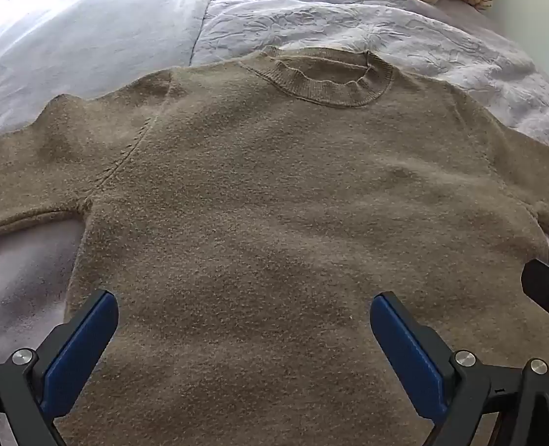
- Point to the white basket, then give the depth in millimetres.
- The camera can't see the white basket from here.
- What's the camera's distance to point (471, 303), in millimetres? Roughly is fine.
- 194mm
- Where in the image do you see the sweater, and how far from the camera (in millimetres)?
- (264, 224), 214mm
